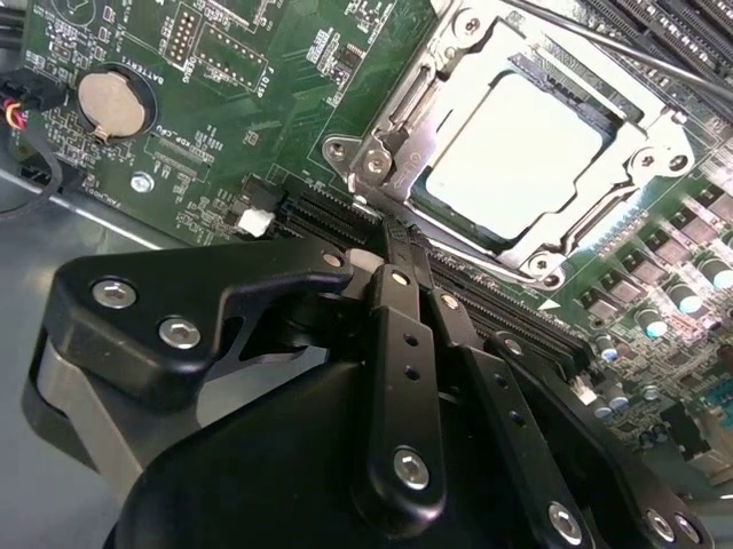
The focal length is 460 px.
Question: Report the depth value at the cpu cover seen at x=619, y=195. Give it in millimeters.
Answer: approximately 148 mm

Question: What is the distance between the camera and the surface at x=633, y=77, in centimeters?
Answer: approximately 12.9 cm

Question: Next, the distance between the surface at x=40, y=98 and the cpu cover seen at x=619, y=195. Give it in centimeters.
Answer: approximately 18.1 cm

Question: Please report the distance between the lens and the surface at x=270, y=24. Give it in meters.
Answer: approximately 0.128 m

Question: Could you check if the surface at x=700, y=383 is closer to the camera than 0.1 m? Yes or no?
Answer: no

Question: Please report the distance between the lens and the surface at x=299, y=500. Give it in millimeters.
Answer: approximately 59 mm

